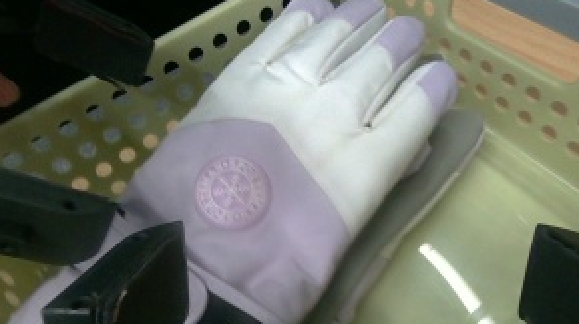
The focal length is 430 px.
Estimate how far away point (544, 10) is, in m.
0.188
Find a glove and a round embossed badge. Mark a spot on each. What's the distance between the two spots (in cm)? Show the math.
Glove: at (279, 163), depth ≈ 17.8 cm
Round embossed badge: at (231, 183), depth ≈ 17.3 cm
Gap in the image plane ≈ 2.1 cm
Depth gap = 17.8 - 17.3 = 0.5 cm
Total distance = √(gap in the image plane² + depth gap²) = √(2.1² + 0.5²) = 2.2 cm
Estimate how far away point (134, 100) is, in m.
0.222
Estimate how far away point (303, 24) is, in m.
0.218
